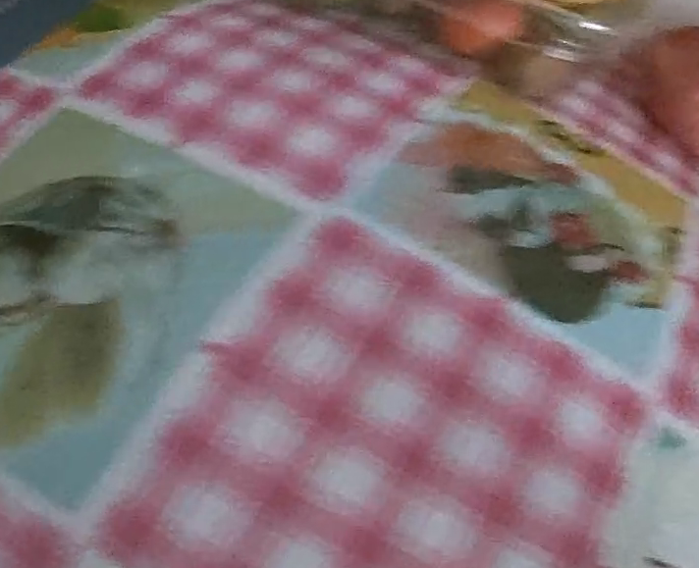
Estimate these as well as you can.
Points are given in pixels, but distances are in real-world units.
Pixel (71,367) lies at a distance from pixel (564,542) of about 14.5 cm.
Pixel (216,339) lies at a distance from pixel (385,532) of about 7.0 cm.
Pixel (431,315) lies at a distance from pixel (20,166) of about 15.4 cm.
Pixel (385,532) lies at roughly 14.1 cm from the camera.
